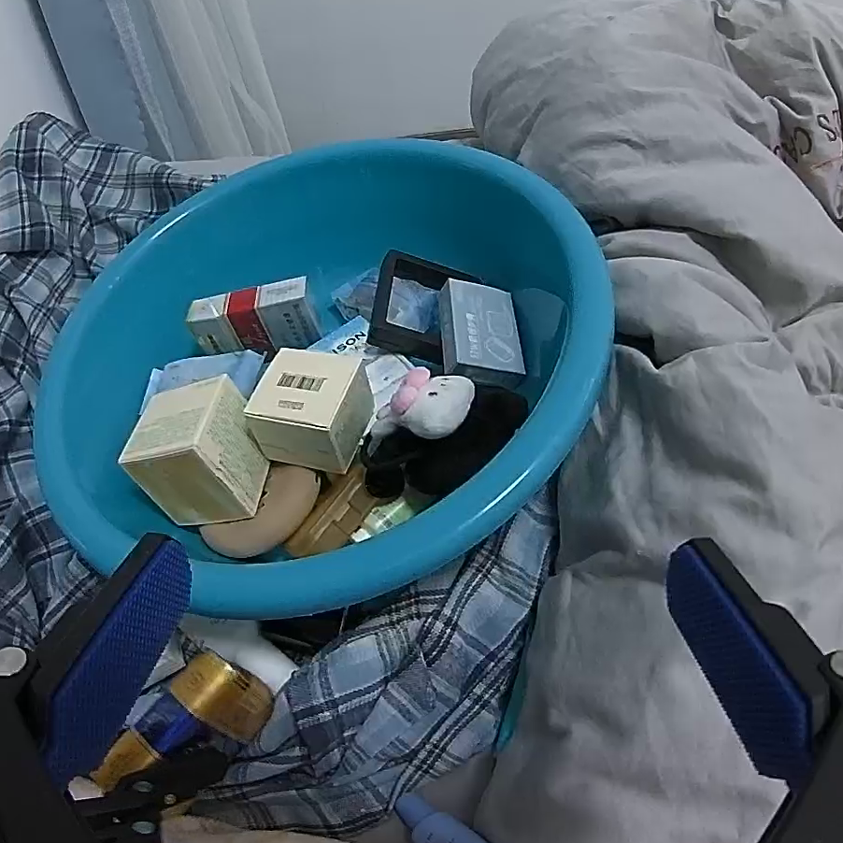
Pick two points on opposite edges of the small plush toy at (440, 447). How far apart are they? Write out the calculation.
True span ≈ 6.0 cm
Endpoints: (428, 494), (461, 376)
Apparent span = √((461 - 428)² + (494 - 376)²) = 123 px
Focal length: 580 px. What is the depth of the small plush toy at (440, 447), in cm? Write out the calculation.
Distance from the camera = focal length × true span / apparent span = 580 × 6.0 / 123 = 28.3 cm
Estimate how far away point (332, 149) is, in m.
0.414
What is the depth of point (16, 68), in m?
0.619
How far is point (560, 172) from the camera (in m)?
0.341
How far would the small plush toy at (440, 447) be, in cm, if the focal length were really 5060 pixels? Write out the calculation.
Distance from the camera = focal length × true span / apparent span = 5060 × 6.0 / 123 = 246.8 cm
